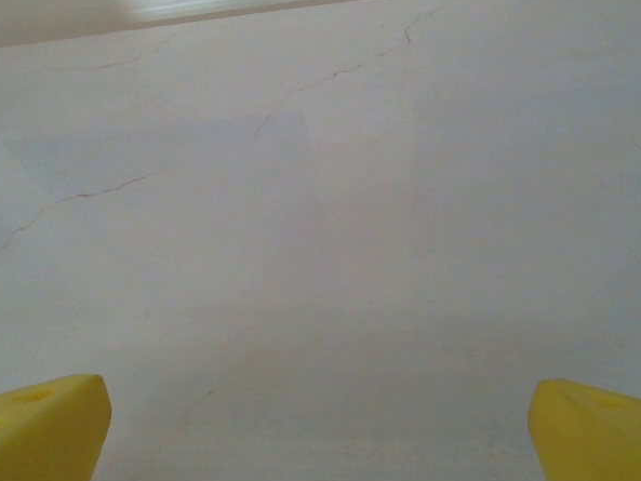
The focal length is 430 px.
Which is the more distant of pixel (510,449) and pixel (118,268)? pixel (118,268)
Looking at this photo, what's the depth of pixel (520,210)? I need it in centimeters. about 20.4 cm
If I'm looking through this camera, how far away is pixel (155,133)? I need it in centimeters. about 29.1 cm
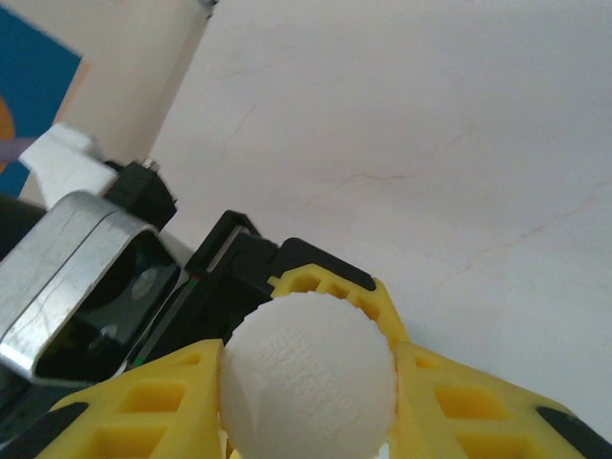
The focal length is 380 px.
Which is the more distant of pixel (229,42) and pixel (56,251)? pixel (229,42)
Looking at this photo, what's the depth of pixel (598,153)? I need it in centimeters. about 30.7 cm
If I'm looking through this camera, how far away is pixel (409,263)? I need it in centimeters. about 36.3 cm
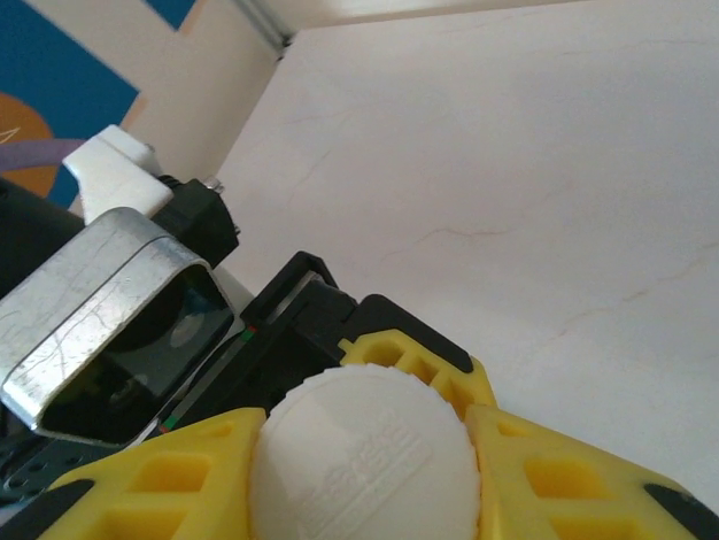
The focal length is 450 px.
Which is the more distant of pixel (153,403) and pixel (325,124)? pixel (325,124)
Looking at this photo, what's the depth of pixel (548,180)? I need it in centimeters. about 41.8 cm
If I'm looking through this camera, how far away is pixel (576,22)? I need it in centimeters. about 47.2 cm
